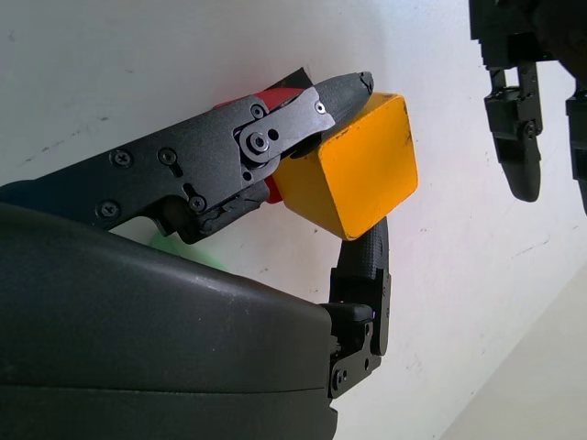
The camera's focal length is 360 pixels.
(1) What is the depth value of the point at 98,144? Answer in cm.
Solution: 17.3
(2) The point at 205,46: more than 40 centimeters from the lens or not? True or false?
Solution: False.
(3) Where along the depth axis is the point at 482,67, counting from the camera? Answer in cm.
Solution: 31.6
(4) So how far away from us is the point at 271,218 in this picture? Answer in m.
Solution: 0.244
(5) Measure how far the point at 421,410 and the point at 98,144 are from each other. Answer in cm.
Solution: 50.6
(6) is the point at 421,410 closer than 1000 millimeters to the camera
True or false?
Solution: True.
